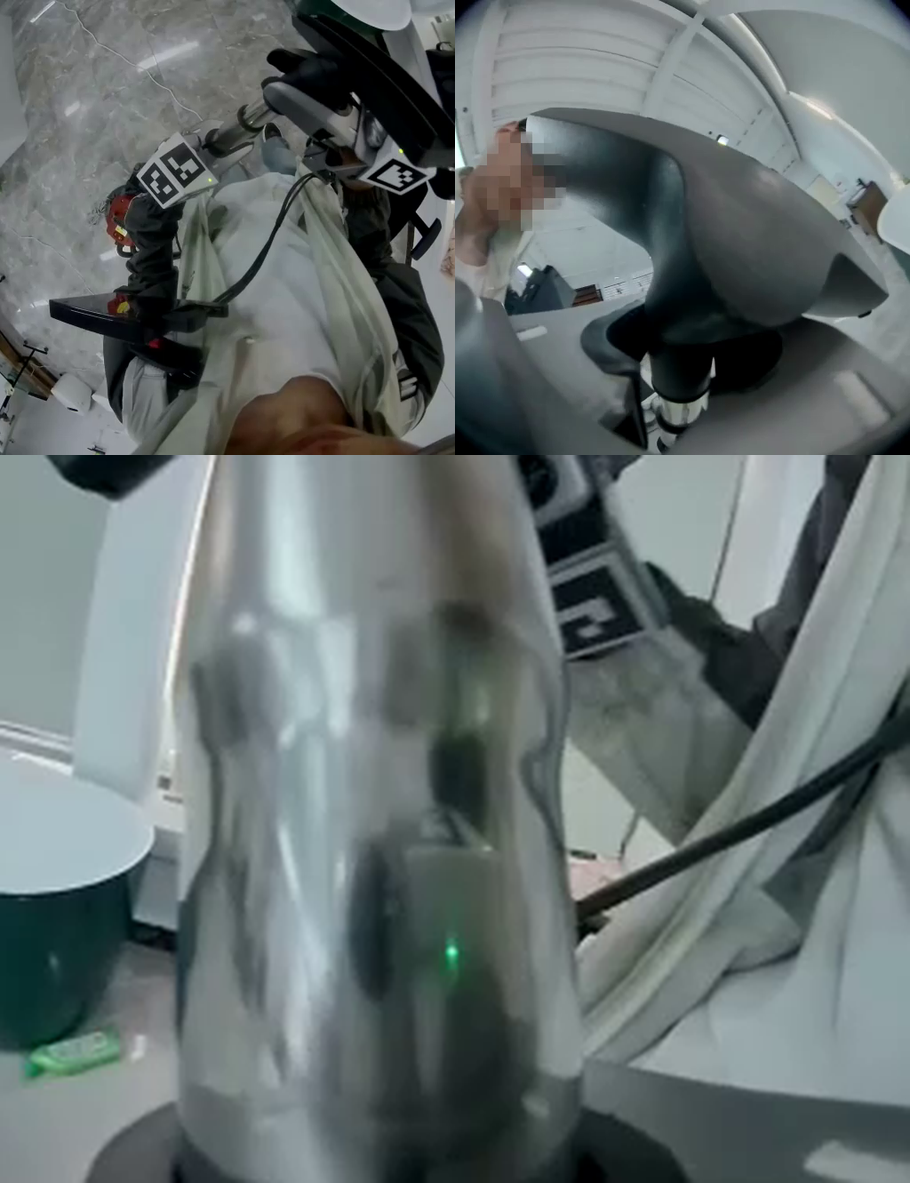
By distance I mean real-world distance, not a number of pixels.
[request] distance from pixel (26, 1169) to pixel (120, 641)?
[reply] They're about 132.5 centimetres apart.
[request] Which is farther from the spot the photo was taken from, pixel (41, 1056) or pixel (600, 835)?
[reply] pixel (600, 835)
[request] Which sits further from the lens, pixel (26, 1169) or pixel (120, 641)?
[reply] pixel (120, 641)
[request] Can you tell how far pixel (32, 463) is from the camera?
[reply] Estimated at 89.6 centimetres.
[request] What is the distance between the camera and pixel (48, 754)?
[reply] Somewhere near 116.8 centimetres.
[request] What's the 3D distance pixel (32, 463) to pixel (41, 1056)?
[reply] Around 177.9 centimetres.
